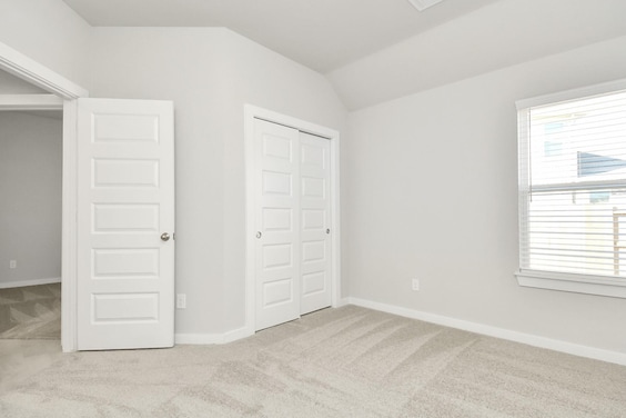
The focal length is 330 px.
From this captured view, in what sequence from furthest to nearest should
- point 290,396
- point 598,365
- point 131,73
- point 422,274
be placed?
point 422,274, point 131,73, point 598,365, point 290,396

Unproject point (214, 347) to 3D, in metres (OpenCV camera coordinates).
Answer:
(-0.81, 1.15, 2.72)

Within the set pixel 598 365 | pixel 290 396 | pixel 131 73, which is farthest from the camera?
pixel 131 73

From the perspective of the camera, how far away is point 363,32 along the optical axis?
9.96 ft

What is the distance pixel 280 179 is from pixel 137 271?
1551mm

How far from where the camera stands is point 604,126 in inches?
96.2

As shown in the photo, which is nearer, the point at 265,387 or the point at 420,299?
the point at 265,387

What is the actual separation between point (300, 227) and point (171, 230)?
4.45ft

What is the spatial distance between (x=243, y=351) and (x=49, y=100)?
9.20 ft

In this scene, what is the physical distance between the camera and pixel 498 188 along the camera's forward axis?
298cm

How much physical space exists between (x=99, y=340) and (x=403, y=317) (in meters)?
2.85

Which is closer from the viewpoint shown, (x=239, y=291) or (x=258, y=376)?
(x=258, y=376)

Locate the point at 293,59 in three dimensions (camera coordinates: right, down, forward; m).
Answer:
(-0.20, -1.57, 3.54)

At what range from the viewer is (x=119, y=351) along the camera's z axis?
104 inches

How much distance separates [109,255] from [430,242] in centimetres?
298

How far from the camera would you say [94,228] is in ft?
8.85

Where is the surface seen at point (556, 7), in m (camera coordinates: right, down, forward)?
(1.79, -1.48, 2.43)

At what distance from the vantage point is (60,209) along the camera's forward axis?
5.95 m

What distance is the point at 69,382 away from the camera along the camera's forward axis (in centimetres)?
213

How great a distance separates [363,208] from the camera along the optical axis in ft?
13.3

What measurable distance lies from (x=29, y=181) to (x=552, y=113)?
24.0 feet

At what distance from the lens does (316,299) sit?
3791mm

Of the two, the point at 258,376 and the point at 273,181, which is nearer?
the point at 258,376
